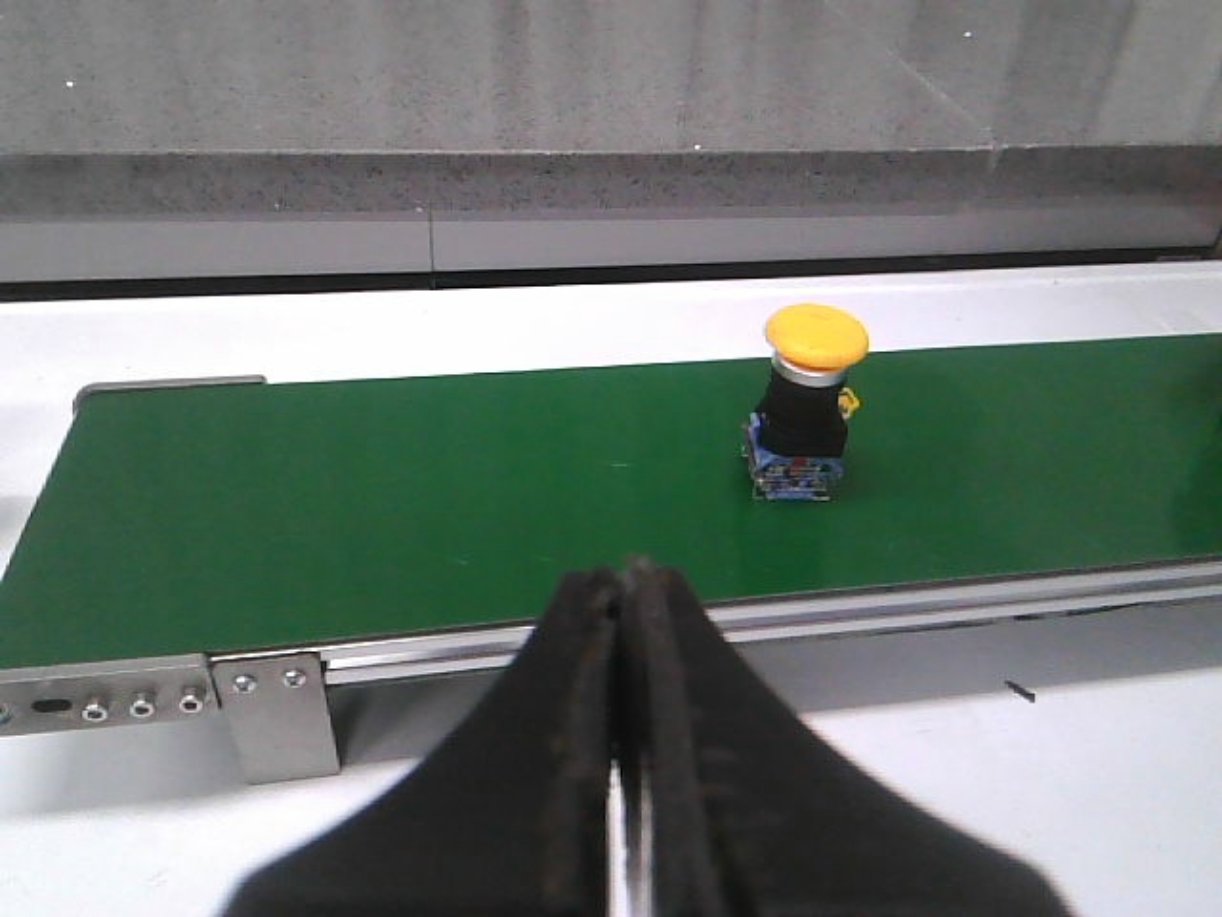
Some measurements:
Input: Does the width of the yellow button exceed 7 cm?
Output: nope
